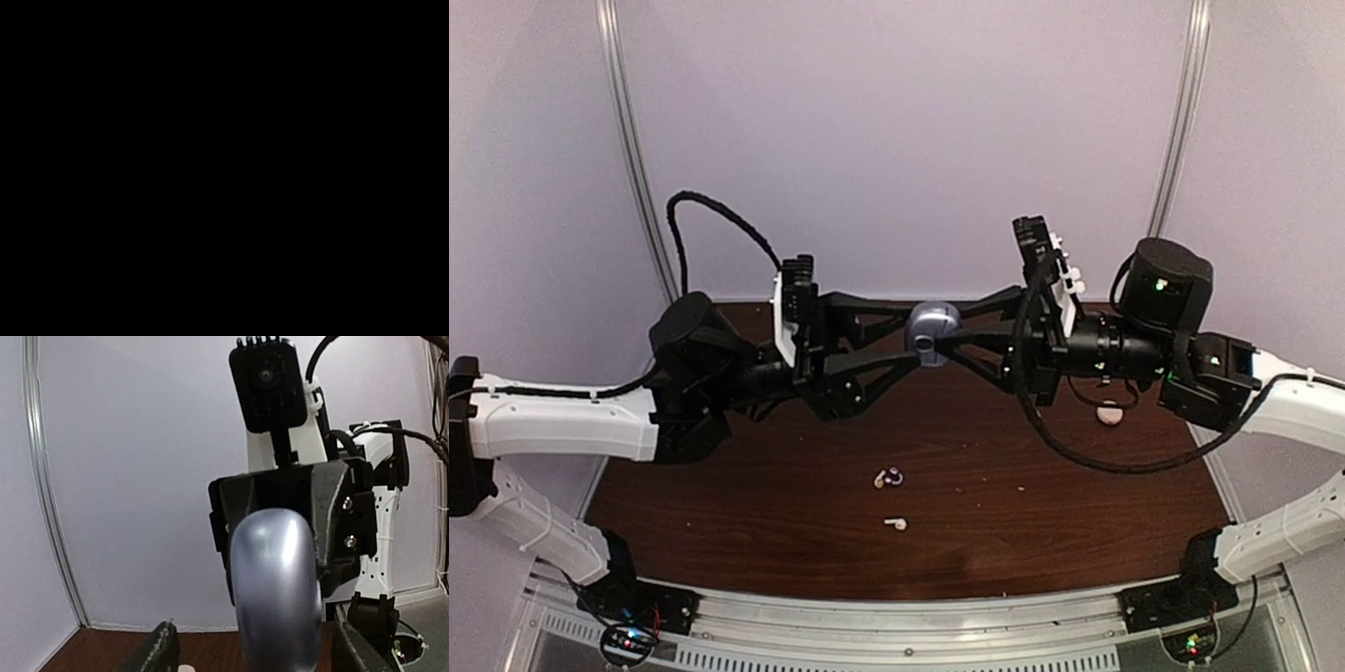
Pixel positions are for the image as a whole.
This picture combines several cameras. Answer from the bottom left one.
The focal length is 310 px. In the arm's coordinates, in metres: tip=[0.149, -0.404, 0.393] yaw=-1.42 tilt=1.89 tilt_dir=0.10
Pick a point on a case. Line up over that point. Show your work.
Case: pixel (276, 593)
Spot straight below the gripper: (255, 639)
Error right in the image ≈ 0.009 m
Error up in the image ≈ -0.005 m (measured in the arm's xy plane; from this camera angle, the point appears above the landing spot)
Image right, in the arm's axes = (cos(yaw), sin(yaw)) = (cos(-1.42), sin(-1.42)) = (0.150, -0.989)
Image up, in the arm's axes = (-sin(yaw), cos(yaw)) = (0.989, 0.150)
Move = error right × image right + error up × image up = 0.009 × (0.150, -0.989) + (-0.005) × (0.989, 0.150) = (-0.004, -0.010) m
Goal = tip + move = (0.149, -0.404) + (-0.004, -0.010) = (0.145, -0.414) m
Distance to move = √((-0.004)² + (-0.010)²) = 0.011 m
Lined up to begin with (within 0.02 m)? 0.011 < 0.02, so yes
